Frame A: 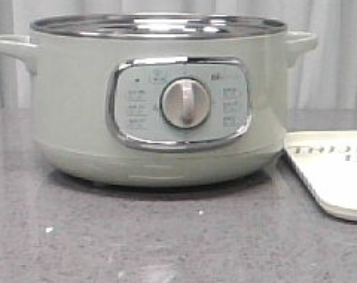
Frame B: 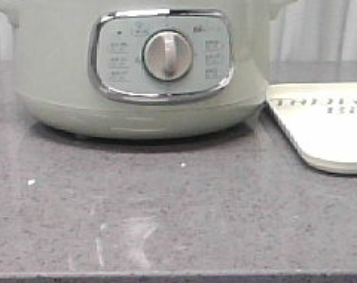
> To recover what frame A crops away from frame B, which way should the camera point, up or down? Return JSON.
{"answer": "down"}
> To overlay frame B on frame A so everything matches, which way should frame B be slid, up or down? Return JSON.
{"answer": "down"}
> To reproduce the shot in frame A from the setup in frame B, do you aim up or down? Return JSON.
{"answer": "up"}
